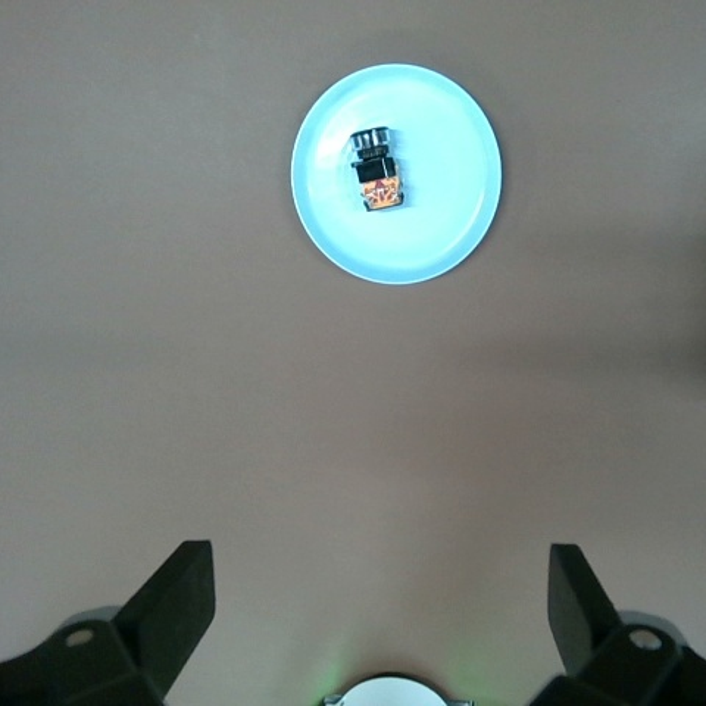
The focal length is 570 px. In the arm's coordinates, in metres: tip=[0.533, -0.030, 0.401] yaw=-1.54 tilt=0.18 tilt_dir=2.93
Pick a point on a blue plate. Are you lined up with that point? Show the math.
Blue plate: at (446, 150)
Where the gripper would land: (423, 313)
Offset right in the picture ≈ 0.024 m
Offset up in the picture ≈ 0.148 m
Picture right, in the arm's axes = (cos(yaw), sin(yaw)) = (cos(-1.54), sin(-1.54)) = (0.031, -1.000)
Picture up, in the arm's axes = (-sin(yaw), cos(yaw)) = (1.000, 0.031)
Move = offset right * picture right + offset up * picture up = 0.024 * (0.031, -1.000) + 0.148 * (1.000, 0.031) = (0.149, -0.019) m
Goal = tip + move = (0.533, -0.030) + (0.149, -0.019) = (0.682, -0.049) m
Distance to move = sqrt(0.149^2 + (-0.019)^2) = 0.150 m
Lined up (within 0.02 m)? 0.150 >= 0.02, so no
